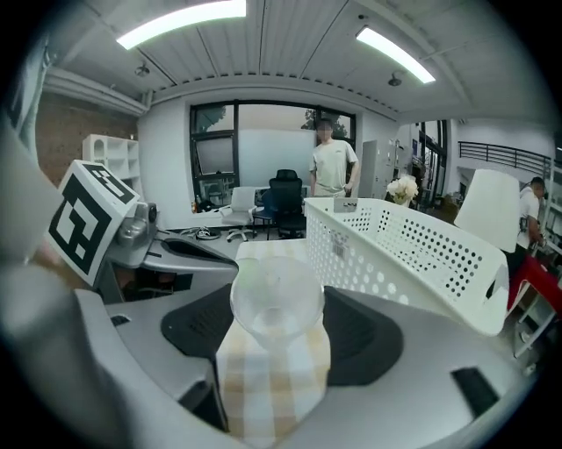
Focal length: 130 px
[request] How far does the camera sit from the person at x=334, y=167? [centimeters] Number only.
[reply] 133
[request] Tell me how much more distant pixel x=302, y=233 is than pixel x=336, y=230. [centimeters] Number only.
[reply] 218
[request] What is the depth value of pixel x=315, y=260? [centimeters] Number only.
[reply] 28
